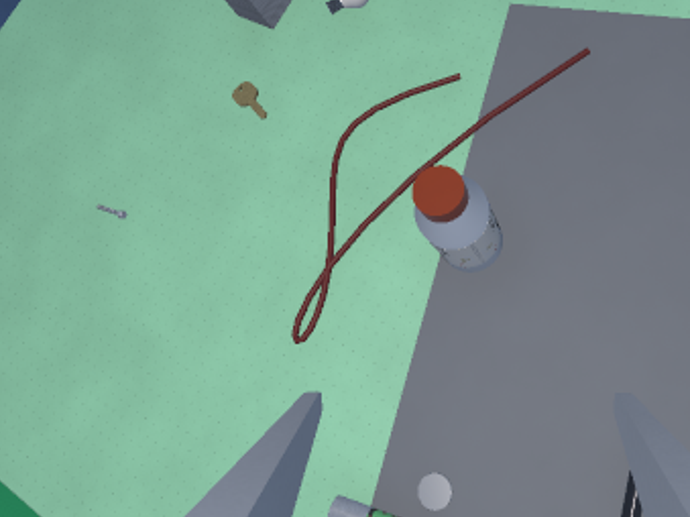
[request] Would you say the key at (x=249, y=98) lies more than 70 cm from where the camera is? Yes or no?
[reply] no
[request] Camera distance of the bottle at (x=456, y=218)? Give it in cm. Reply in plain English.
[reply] Maybe 32.5 cm.
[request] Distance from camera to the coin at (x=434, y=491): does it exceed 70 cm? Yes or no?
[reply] no
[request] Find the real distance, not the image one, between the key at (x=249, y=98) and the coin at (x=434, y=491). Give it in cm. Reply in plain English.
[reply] It comes to 34.7 cm.
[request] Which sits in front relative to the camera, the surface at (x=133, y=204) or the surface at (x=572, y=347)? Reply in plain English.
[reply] Looks like the surface at (x=572, y=347).
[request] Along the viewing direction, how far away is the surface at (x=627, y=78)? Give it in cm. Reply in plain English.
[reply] It's 39.3 cm away.
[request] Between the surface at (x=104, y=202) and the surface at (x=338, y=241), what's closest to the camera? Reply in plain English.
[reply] The surface at (x=338, y=241), it seems.
